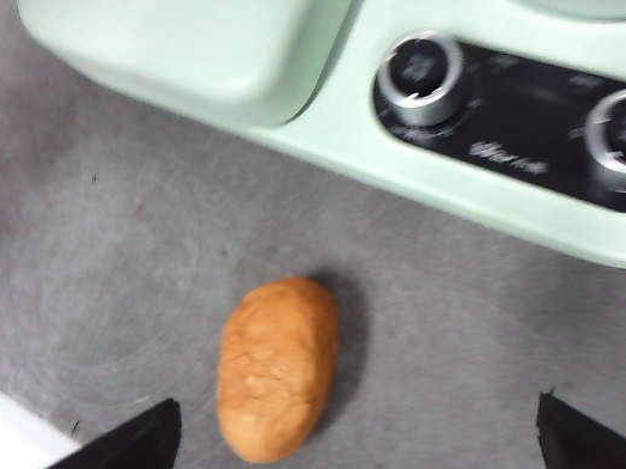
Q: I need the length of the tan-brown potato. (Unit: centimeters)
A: Roughly 8.7 centimeters.
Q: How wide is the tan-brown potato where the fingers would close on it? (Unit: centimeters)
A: Roughly 5.5 centimeters.
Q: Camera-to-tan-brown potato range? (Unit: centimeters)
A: Roughly 25.1 centimeters.
